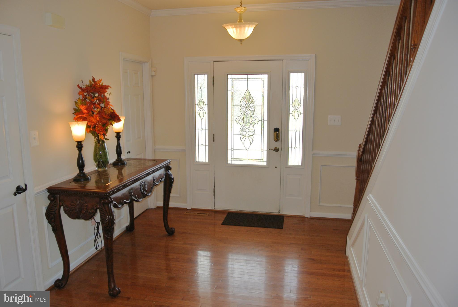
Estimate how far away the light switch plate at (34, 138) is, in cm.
268.5
